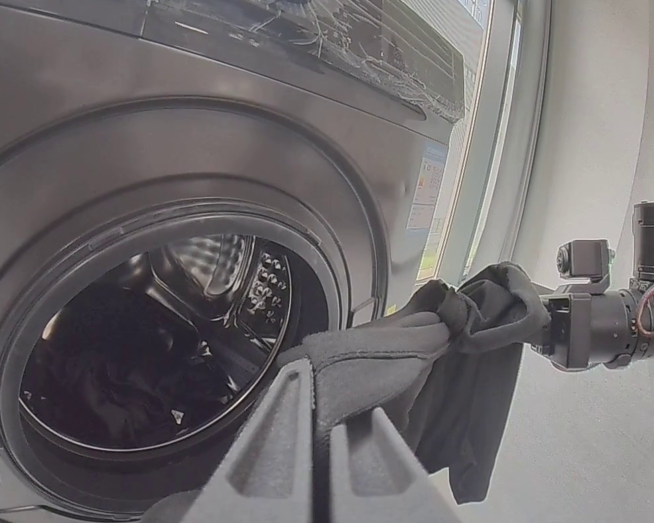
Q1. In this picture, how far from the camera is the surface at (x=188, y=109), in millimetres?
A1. 181 mm

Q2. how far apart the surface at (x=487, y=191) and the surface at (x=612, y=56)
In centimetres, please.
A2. 126.5 cm

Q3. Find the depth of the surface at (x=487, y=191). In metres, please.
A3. 2.050 m

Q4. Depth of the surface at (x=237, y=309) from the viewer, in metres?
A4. 0.668 m

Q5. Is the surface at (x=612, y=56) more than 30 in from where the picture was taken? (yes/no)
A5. yes

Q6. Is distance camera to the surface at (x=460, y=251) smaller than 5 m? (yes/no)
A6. yes

